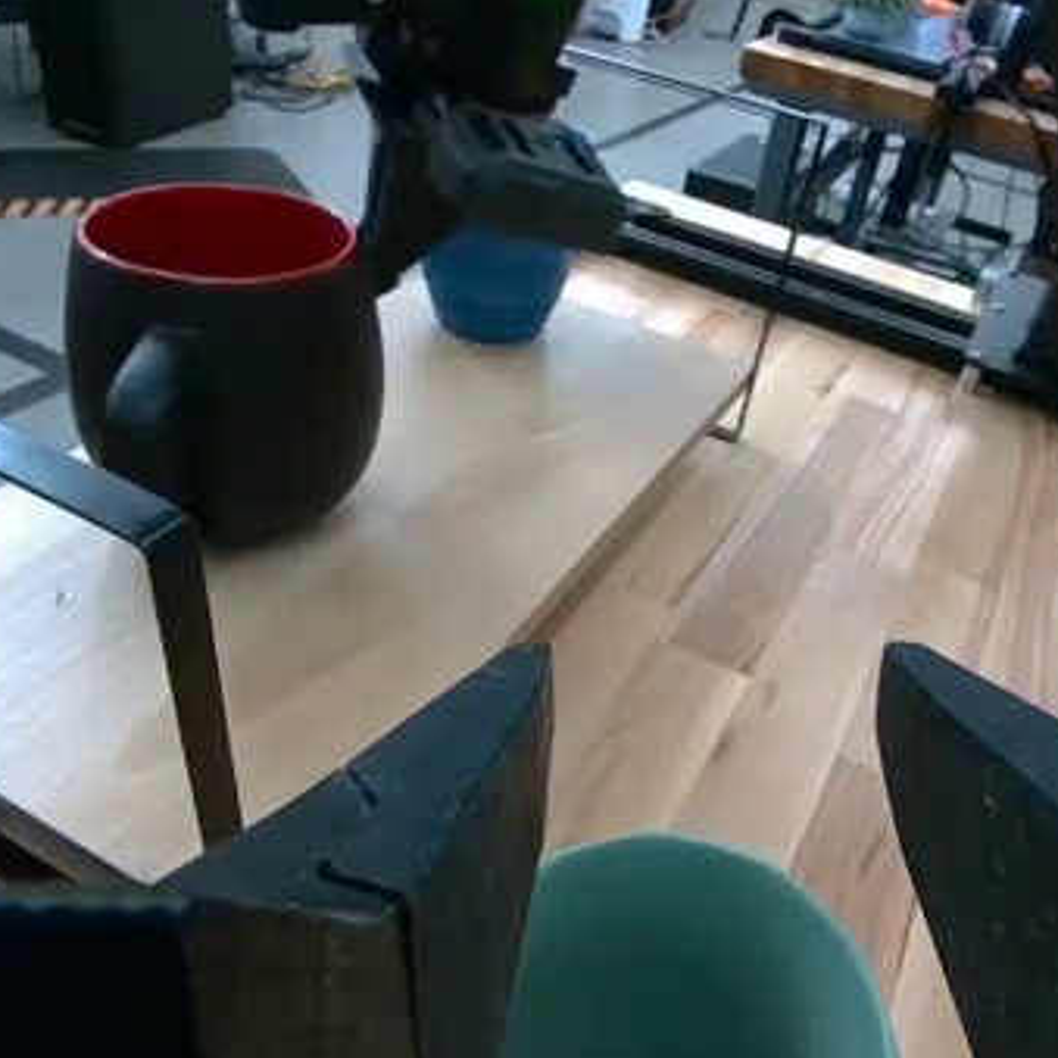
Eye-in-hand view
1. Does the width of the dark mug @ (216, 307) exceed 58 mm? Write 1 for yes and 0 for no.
1
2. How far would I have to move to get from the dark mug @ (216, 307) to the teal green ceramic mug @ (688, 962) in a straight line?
Estimated: 227 mm.
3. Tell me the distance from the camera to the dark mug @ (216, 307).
Looks like 302 mm.
